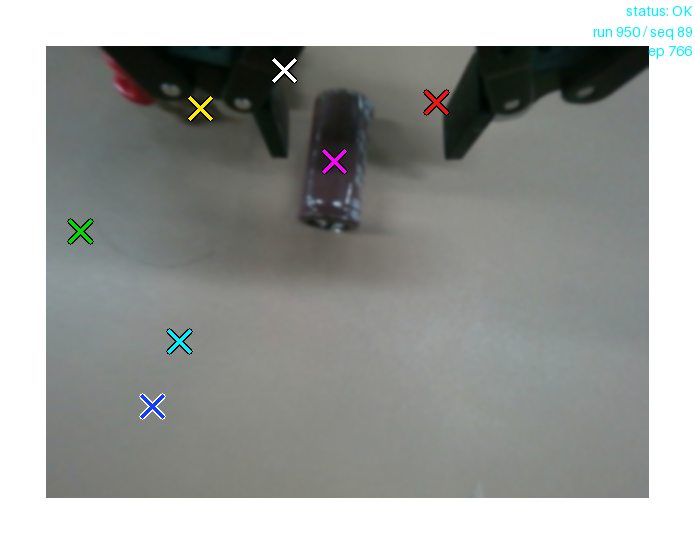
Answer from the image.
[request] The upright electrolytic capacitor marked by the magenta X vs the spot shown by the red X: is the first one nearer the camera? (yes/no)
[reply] Yes.
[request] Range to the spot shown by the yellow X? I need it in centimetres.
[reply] 19.4 cm.
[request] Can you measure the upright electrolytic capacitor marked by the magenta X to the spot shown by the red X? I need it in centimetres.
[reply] 7.3 cm.
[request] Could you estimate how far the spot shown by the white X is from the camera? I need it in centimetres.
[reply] 8.9 cm.
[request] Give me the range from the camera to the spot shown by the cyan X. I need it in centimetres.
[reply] 18.6 cm.
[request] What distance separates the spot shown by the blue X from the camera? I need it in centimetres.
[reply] 18.3 cm.
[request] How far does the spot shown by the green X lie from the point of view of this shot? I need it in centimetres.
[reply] 18.9 cm.
